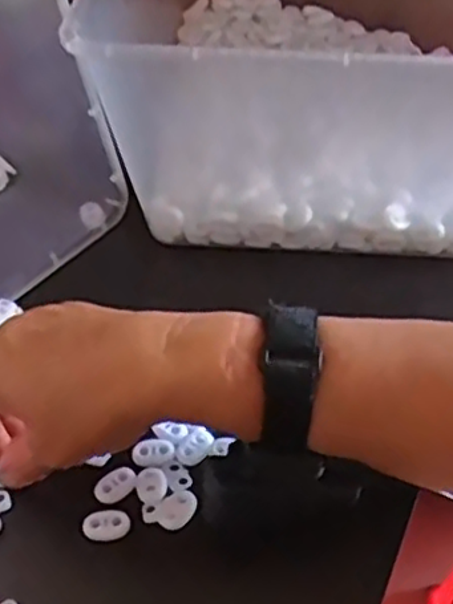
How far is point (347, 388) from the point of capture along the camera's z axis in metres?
0.328

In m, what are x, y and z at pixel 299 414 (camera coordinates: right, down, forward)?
(0.032, 0.050, 0.331)

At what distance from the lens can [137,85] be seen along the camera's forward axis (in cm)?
44.6

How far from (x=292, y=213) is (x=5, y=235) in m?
0.192

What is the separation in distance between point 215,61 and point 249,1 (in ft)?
0.881

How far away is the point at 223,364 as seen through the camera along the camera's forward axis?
324 mm

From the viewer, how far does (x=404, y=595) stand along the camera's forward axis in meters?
1.085

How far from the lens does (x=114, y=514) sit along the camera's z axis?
37.6 cm

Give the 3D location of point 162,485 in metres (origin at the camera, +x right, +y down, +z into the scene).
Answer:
(-0.033, 0.094, 0.387)

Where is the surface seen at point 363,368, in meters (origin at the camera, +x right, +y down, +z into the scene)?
(0.059, 0.029, 0.327)

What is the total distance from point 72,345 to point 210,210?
0.669ft

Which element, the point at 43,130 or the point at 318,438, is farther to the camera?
the point at 43,130

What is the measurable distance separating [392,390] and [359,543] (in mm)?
80

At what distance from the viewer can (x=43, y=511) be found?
385mm

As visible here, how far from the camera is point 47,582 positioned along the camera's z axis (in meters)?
0.356

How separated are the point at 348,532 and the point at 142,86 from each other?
26.4cm

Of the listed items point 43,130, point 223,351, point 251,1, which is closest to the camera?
point 223,351

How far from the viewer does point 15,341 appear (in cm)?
35.0

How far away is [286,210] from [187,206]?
6.4 cm

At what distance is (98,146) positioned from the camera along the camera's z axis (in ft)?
1.770

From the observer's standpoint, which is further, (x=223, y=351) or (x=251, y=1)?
(x=251, y=1)

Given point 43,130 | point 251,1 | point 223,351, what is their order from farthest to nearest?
point 251,1 → point 43,130 → point 223,351

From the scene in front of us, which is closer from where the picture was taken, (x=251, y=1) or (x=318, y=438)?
(x=318, y=438)
